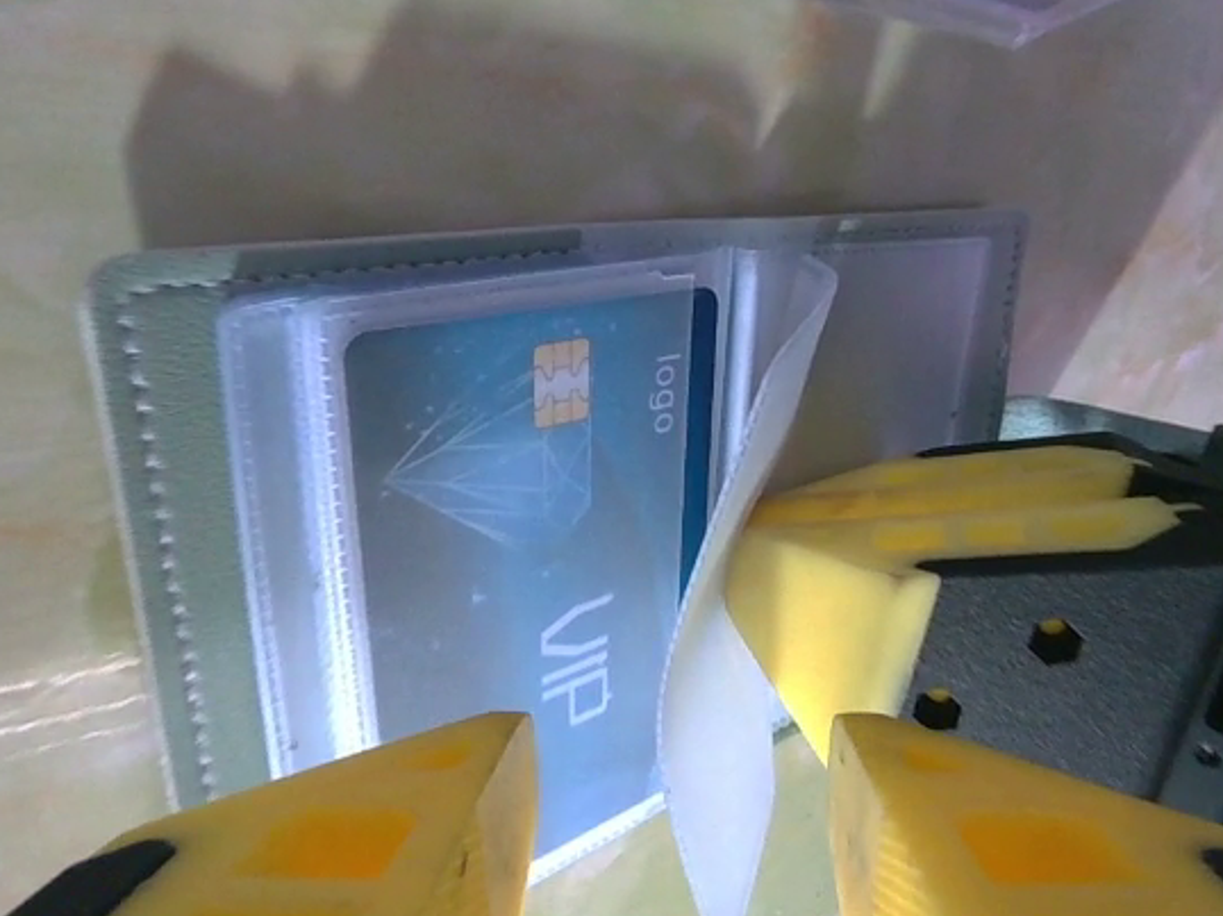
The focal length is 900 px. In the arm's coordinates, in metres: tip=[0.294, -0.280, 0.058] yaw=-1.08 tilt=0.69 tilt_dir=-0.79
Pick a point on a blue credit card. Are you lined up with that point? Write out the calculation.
Blue credit card: pixel (523, 537)
Where the gripper would land if lowered vertically: (525, 576)
Offset right in the picture ~ 0.000 m
Offset up in the picture ~ 0.006 m
Picture right, in the arm's axes = (cos(yaw), sin(yaw)) = (cos(-1.08), sin(-1.08)) = (0.471, -0.882)
Picture up, in the arm's axes = (-sin(yaw), cos(yaw)) = (0.882, 0.471)
Move = offset right * picture right + offset up * picture up = 0.000 * (0.471, -0.882) + 0.006 * (0.882, 0.471) = (0.005, 0.003) m
Goal = tip + move = (0.294, -0.280) + (0.005, 0.003) = (0.299, -0.277) m
Distance to move = sqrt(0.005**2 + 0.003**2) = 0.006 m
Lined up (within 0.02 m)? 0.006 < 0.02, so yes
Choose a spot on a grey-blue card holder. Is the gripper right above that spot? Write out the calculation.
Grey-blue card holder: pixel (160, 537)
Where the gripper would land if lowered vertically: (525, 576)
Offset right in the picture ~ -0.042 m
Offset up in the picture ~ 0.015 m
Picture right, in the arm's axes = (cos(yaw), sin(yaw)) = (cos(-1.08), sin(-1.08)) = (0.471, -0.882)
Picture up, in the arm's axes = (-sin(yaw), cos(yaw)) = (0.882, 0.471)
Move = offset right * picture right + offset up * picture up = -0.042 * (0.471, -0.882) + 0.015 * (0.882, 0.471) = (-0.007, 0.044) m
Goal = tip + move = (0.294, -0.280) + (-0.007, 0.044) = (0.287, -0.236) m
Distance to move = sqrt((-0.007)**2 + 0.044**2) = 0.045 m
Lined up (within 0.02 m)? 0.045 >= 0.02, so no
